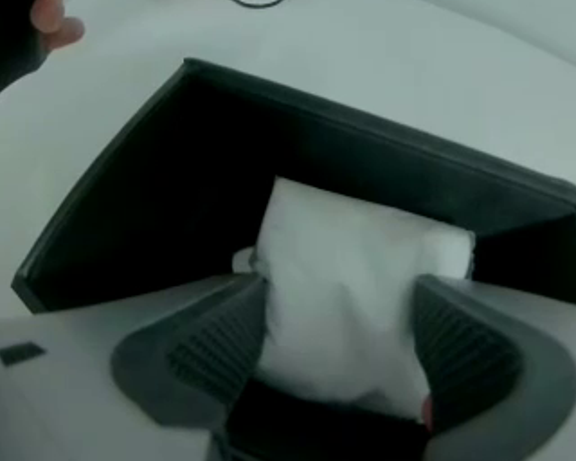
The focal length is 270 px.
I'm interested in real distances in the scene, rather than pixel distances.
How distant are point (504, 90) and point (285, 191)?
0.870 ft

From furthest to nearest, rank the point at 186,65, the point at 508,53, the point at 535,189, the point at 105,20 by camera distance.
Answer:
1. the point at 105,20
2. the point at 508,53
3. the point at 186,65
4. the point at 535,189

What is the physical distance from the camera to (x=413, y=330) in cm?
10.4

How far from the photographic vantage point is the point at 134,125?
114 millimetres

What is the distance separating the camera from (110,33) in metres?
0.281

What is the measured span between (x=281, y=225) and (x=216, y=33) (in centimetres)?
27.5

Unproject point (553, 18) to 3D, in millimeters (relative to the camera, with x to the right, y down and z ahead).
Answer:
(344, -247, 176)

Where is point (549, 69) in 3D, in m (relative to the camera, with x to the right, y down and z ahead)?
(0.322, -0.174, 0.199)

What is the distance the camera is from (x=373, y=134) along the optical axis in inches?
4.05

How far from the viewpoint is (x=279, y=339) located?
116 mm

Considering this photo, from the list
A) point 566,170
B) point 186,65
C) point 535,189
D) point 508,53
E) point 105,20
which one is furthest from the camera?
point 105,20

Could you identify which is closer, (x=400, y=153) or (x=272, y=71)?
(x=400, y=153)

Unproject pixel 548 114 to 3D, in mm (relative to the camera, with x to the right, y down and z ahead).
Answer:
(267, -100, 186)

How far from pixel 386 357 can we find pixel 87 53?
43.7 centimetres

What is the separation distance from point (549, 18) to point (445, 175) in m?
0.362

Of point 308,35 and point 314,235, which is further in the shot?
point 308,35

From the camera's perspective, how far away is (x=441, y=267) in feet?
0.332

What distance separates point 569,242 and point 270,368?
0.143 m

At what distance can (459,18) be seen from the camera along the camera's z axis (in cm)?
23.6

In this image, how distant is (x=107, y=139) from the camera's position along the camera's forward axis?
22.4 centimetres

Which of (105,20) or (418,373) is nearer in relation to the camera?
(418,373)

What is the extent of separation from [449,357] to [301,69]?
0.249 meters

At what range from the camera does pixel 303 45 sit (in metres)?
0.238
